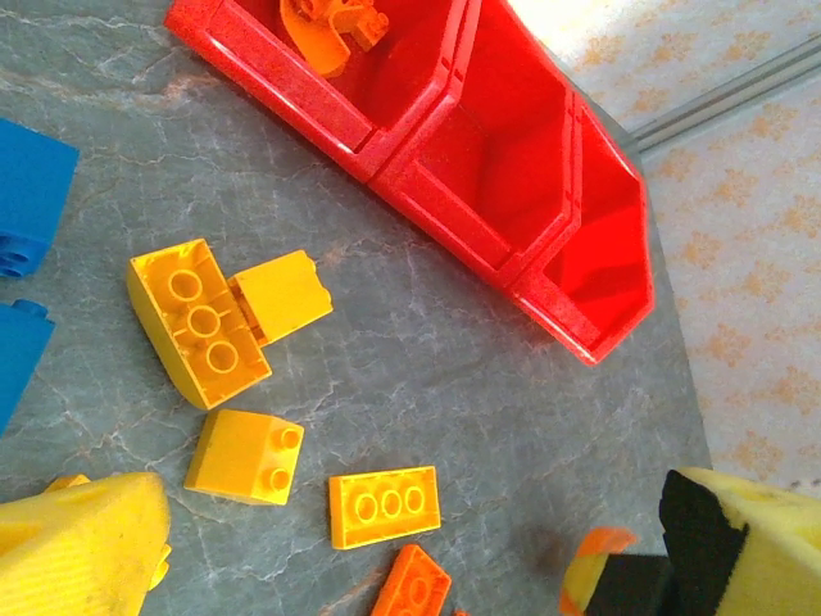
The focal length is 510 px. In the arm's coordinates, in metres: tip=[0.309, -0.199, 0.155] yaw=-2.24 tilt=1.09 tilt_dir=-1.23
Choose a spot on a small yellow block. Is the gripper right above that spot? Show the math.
Small yellow block: pixel (246, 454)
Going straight down, the gripper lands at: (142, 508)
Gap right in the image ≈ 0.027 m
Gap up in the image ≈ 0.020 m
Image right, in the arm's axes = (cos(yaw), sin(yaw)) = (cos(-2.24), sin(-2.24)) = (-0.620, -0.784)
Image up, in the arm's axes = (-sin(yaw), cos(yaw)) = (0.784, -0.620)
Move = gap right × image right + gap up × image up = 0.027 × (-0.620, -0.784) + 0.020 × (0.784, -0.620) = (-0.001, -0.034) m
Target = tip + move = (0.309, -0.199) + (-0.001, -0.034) = (0.308, -0.233) m
Length of the move = √((-0.001)² + (-0.034)²) = 0.034 m
Lined up (within 0.02 m)? 0.034 ≥ 0.02, so no
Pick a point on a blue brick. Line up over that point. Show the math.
Blue brick: pixel (39, 163)
Going straight down, the gripper lands at: (142, 508)
Gap right in the image ≈ -0.063 m
Gap up in the image ≈ 0.106 m
Image right, in the arm's axes = (cos(yaw), sin(yaw)) = (cos(-2.24), sin(-2.24)) = (-0.620, -0.784)
Image up, in the arm's axes = (-sin(yaw), cos(yaw)) = (0.784, -0.620)
Move = gap right × image right + gap up × image up = -0.063 × (-0.620, -0.784) + 0.106 × (0.784, -0.620) = (0.122, -0.016) m
Target = tip + move = (0.309, -0.199) + (0.122, -0.016) = (0.431, -0.215) m
Length of the move = √(0.122² + (-0.016)²) = 0.123 m
Already lined up (within 0.02 m)? 0.123 ≥ 0.02, so no
